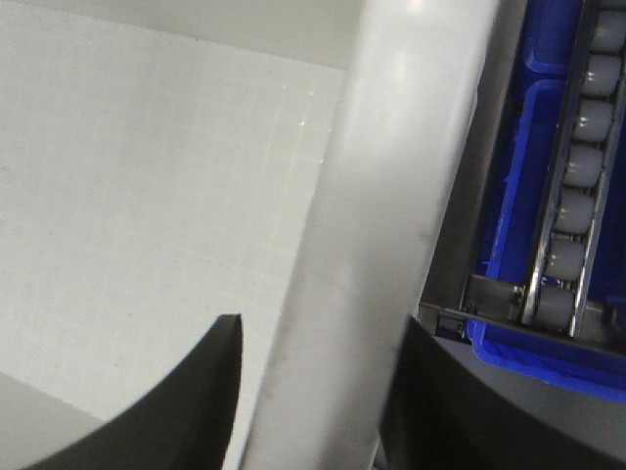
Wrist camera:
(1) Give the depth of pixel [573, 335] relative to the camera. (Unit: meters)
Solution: 0.353 meters
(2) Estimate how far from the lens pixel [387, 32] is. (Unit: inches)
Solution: 3.0 inches
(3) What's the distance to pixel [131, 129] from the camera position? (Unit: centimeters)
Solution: 31.3 centimeters
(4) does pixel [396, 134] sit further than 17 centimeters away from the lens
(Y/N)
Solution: N
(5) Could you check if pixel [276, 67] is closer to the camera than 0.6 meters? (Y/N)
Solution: Y
